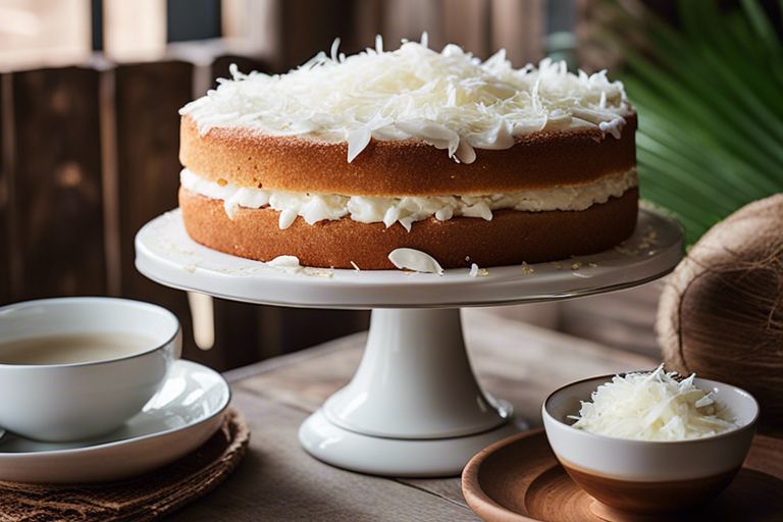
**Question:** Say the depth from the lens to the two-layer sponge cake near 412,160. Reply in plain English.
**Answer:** The distance from the camera to the two-layer sponge cake near 412,160 comes out to 80.4 cm.

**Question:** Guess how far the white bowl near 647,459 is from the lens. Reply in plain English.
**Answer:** The white bowl near 647,459 lies at roughly 72.7 cm from the camera.

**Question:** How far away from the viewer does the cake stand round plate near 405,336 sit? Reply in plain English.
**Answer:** From the viewpoint of this photo, the cake stand round plate near 405,336 is 90.2 cm away.

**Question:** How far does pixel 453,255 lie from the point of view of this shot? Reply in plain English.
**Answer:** The camera depth at pixel 453,255 is 81.7 cm.

